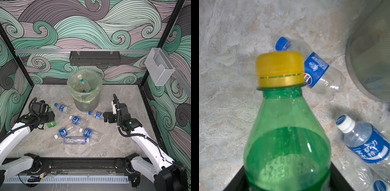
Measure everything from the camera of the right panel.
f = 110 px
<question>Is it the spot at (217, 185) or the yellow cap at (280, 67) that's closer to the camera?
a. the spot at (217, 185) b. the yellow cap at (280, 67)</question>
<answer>b</answer>
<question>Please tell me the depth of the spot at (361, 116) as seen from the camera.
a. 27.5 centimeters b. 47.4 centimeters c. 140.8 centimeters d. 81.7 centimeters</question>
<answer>a</answer>
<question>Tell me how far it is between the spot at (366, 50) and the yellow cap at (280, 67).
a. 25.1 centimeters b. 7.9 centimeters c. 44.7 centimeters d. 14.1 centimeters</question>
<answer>a</answer>
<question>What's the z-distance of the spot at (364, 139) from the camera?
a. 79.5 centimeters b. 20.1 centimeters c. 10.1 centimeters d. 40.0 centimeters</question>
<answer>b</answer>
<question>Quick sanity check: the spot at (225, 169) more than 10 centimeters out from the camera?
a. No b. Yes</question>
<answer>b</answer>
